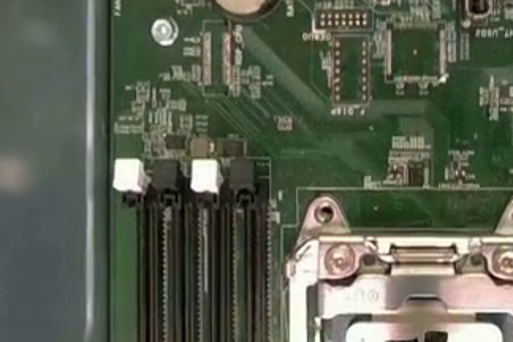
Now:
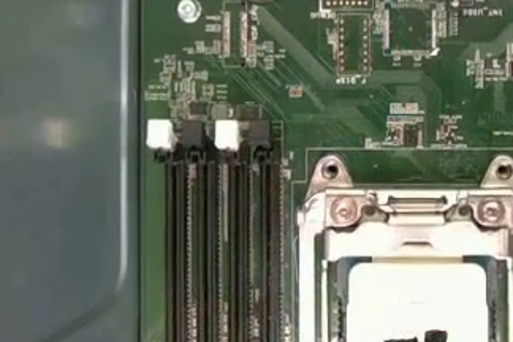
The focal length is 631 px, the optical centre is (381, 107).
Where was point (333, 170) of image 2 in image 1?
[328, 212]
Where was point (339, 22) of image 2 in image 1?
[335, 45]
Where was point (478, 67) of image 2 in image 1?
[493, 96]
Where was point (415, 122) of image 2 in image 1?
[421, 159]
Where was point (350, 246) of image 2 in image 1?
[347, 301]
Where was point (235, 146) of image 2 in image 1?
[214, 189]
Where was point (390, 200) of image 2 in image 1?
[392, 248]
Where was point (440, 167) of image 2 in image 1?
[449, 210]
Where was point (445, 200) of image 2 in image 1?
[455, 249]
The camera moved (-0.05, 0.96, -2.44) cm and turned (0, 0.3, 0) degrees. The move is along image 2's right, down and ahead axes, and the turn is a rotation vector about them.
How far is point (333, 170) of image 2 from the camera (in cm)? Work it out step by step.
In image 1: (328, 212)
Lens distortion: small
Without the rotation = (328, 212) rotated by (0, -0.3, 0) degrees = (325, 212)
Shift in y = 212 - 170 = 42 px
Pixels from centre = 212 - 107 = 105 px
Depth = (focal length × move down - pixels from centre × move ahead) / shift = (631 × 0.96 - 105 × (-2.44)) / 42 = (605.76 - (-256.2)) / 42 = 861.96 / 42 = 20.5 cm
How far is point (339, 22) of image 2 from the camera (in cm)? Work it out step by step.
In image 1: (335, 45)
Lens distortion: small
Without the rotation = (335, 45) rotated by (0, -0.3, 0) degrees = (332, 45)
Shift in y = 45 - 22 = 23 px
Pixels from centre = 45 - 107 = -62 px
Depth = (focal length × move down - pixels from centre × move ahead) / shift = (631 × 0.96 - (-62) × (-2.44)) / 23 = (605.76 - 151.28) / 23 = 454.48 / 23 = 19.8 cm
